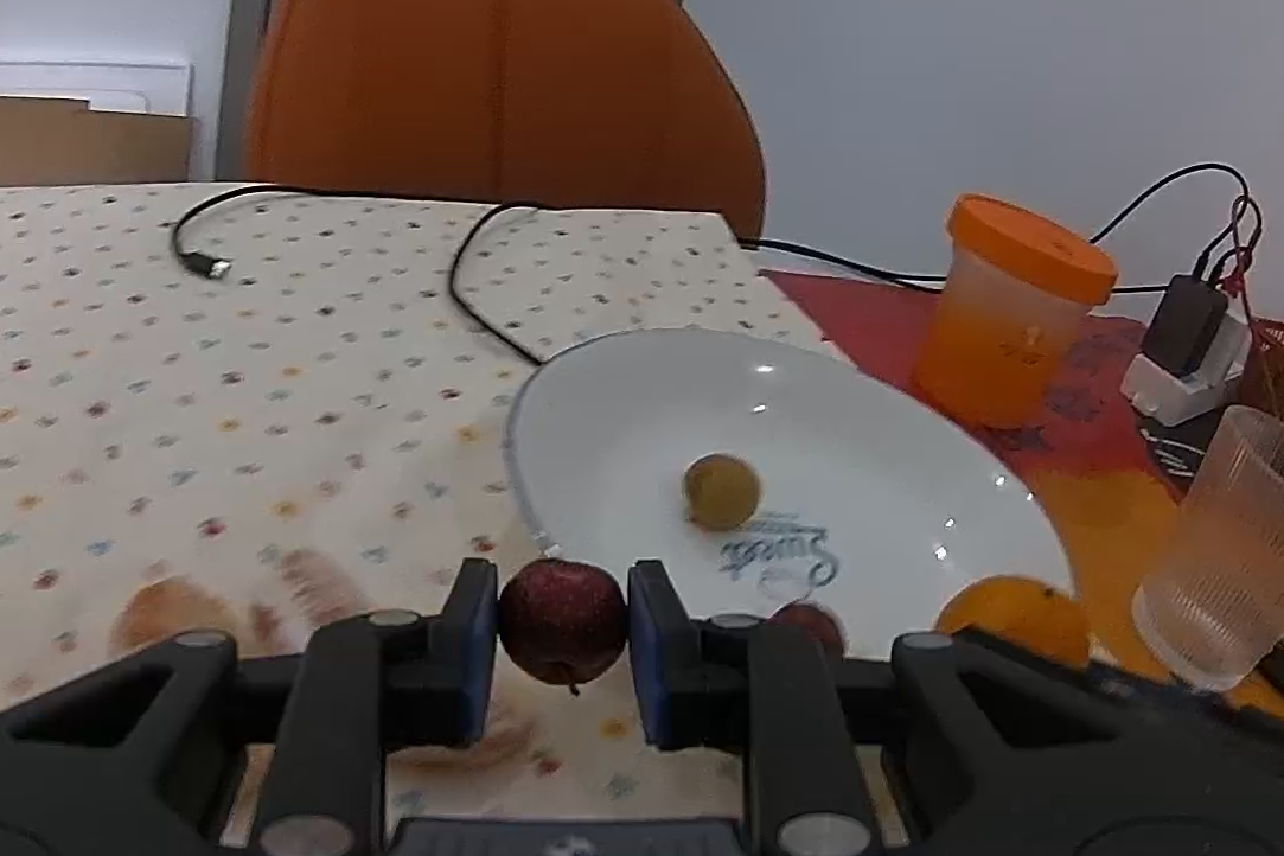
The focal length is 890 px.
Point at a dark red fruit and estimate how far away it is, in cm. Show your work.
Position in the image: (560, 609)
Opposite edges: (541, 681), (582, 563)
Span in pixels = √((582 - 541)² + (681 - 563)²) = 125 px
Real span ≈ 2.0 cm
Distance = focal length × real span / span in pixels = 890 × 2.0 / 125 = 14.2 cm
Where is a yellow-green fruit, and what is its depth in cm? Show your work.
Position in the image: (724, 492)
Opposite edges: (716, 454), (730, 529)
Span in pixels = √((730 - 716)² + (529 - 454)²) = 76 px
Real span ≈ 2.7 cm
Distance = focal length × real span / span in pixels = 890 × 2.7 / 76 = 31.6 cm
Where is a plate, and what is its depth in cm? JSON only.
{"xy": [882, 513], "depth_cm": 34.3}
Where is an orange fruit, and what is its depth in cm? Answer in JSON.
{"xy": [1034, 615], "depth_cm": 18.5}
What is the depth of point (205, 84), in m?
1.550
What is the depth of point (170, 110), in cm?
151.6
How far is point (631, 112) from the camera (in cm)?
75.6
